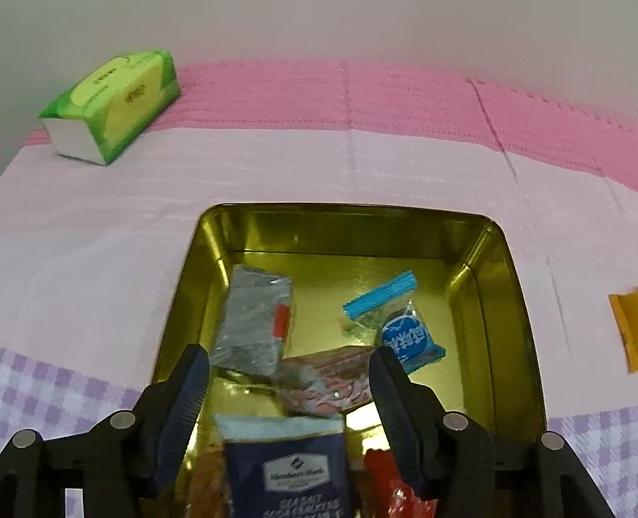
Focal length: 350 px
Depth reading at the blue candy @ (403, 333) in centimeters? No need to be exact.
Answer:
17 cm
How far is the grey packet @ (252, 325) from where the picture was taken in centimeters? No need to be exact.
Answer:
17 cm
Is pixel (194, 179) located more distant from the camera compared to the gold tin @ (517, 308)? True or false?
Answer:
true
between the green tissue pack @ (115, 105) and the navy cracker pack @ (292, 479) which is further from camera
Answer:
the green tissue pack
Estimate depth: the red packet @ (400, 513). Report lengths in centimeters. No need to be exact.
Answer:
12 cm
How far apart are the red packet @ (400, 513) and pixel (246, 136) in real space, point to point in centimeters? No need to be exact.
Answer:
31 cm
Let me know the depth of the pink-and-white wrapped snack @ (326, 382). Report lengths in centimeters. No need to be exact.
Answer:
14 cm
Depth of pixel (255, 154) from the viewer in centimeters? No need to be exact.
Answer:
29 cm
